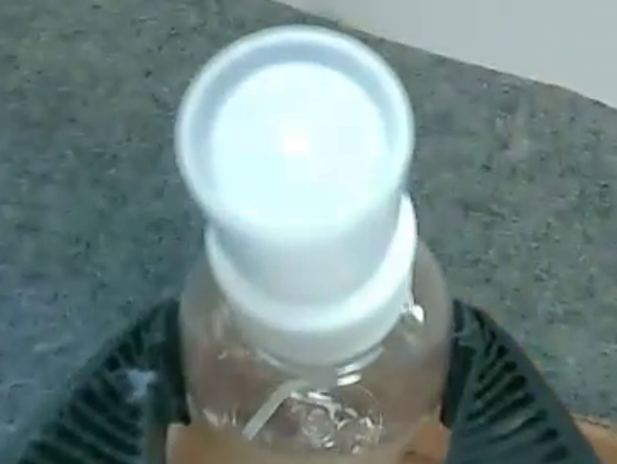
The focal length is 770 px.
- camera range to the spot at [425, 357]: 11.0 cm
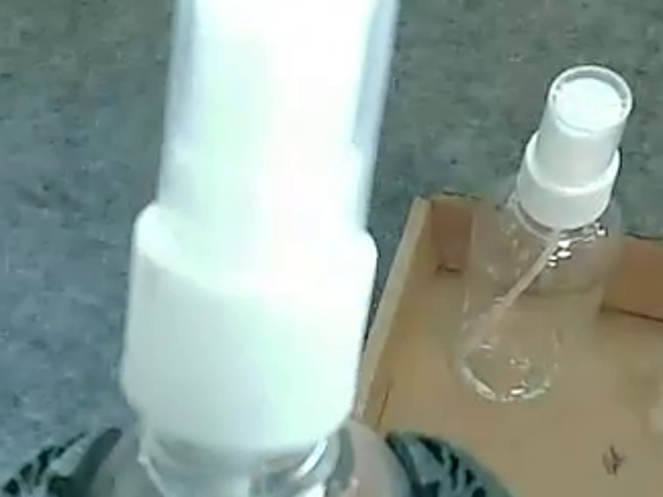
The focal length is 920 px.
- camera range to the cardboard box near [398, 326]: 30.7 cm
